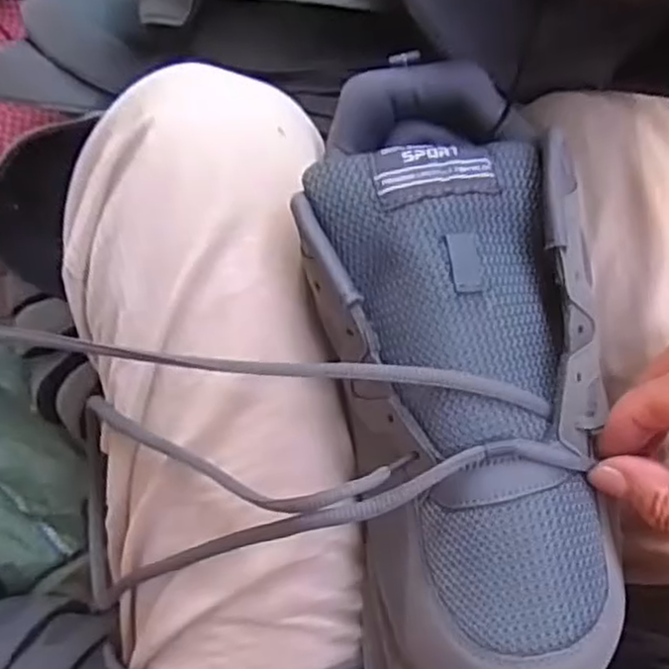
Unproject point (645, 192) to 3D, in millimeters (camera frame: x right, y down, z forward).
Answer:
(131, -57, 291)

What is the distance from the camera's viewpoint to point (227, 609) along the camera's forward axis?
0.941ft

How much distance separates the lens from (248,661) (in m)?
0.287

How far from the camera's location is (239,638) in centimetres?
28.7

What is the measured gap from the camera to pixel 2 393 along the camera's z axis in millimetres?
722

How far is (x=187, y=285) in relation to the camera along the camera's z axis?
0.290 meters

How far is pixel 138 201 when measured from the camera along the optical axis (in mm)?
305

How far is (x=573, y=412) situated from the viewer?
0.244 meters

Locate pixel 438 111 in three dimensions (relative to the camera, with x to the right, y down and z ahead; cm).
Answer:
(4.7, -8.8, 30.6)

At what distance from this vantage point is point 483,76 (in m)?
0.302

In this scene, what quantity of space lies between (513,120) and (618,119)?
0.144 ft

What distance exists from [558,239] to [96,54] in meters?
0.356

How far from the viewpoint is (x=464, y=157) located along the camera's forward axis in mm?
259

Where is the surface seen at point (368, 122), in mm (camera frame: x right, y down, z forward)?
(18, -83, 308)
